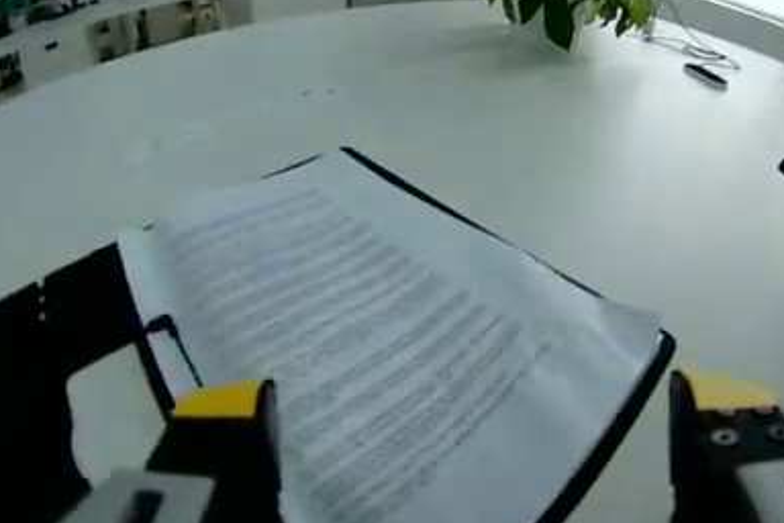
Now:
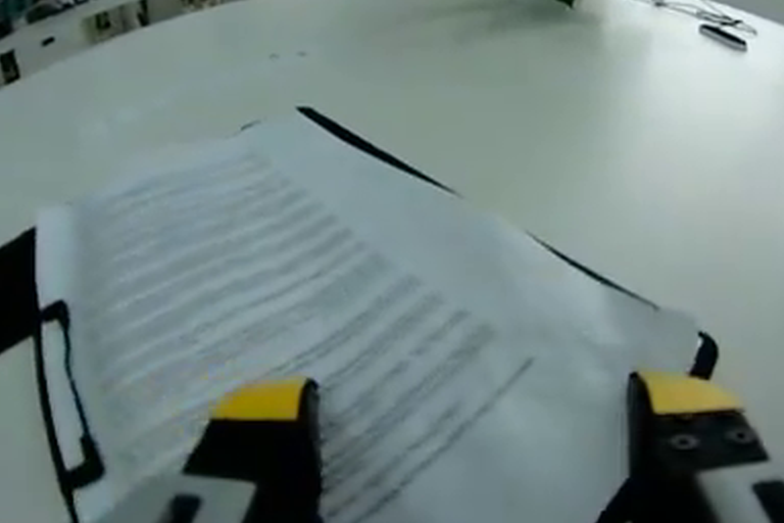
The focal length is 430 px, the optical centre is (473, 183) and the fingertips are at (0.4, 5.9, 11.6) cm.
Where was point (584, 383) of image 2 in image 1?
[576, 370]
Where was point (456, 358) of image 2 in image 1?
[486, 360]
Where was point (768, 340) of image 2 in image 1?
[730, 341]
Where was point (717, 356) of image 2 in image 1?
[674, 349]
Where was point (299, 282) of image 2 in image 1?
[376, 298]
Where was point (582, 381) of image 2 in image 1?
[575, 369]
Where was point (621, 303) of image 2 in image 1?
[609, 312]
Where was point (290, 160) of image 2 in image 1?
[345, 197]
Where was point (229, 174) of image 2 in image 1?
[296, 210]
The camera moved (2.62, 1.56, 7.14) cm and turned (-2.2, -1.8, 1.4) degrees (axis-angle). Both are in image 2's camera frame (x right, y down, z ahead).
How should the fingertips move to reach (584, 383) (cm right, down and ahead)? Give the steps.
In image 1: (576, 370)
Lens distortion: too large to triangulate
Depth ≈ 12.6 cm
Right of the camera ≈ 3.6 cm
Down from the camera ≈ 6.5 cm
Offset = (right, down, depth) - fingertips = (3.6, 6.5, 12.6) - (0.4, 5.9, 11.6) = (3.2, 0.6, 1.0) cm
Would the fingertips close on that exact spot? maybe
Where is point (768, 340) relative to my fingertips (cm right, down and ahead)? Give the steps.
In image 1: (730, 341)
Lens distortion: too large to triangulate
Depth ≈ 15.0 cm
Right of the camera ≈ 13.2 cm
Down from the camera ≈ 7.0 cm
Offset = (right, down, depth) - fingertips = (13.2, 7.0, 15.0) - (0.4, 5.9, 11.6) = (12.8, 1.1, 3.4) cm
Would the fingertips close on that exact spot? no
